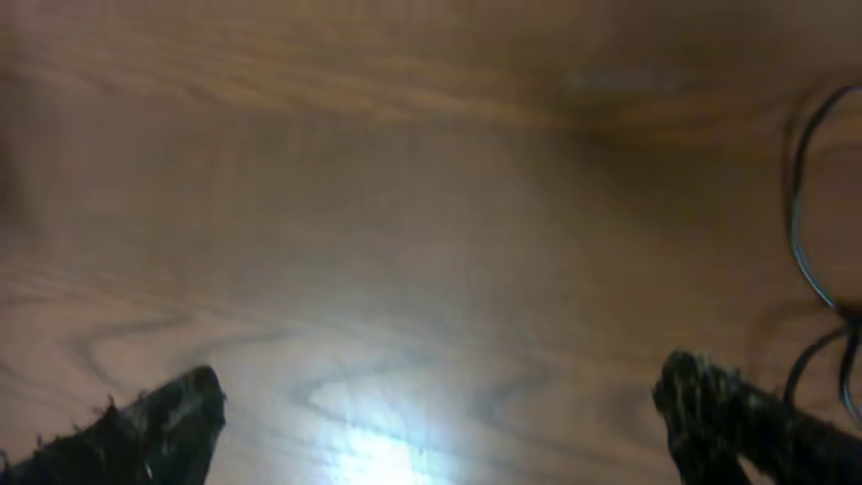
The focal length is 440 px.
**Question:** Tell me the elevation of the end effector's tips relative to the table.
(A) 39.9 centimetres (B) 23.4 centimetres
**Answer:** (B)

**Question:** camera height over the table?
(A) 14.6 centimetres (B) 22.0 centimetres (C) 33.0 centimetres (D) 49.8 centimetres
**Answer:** (C)

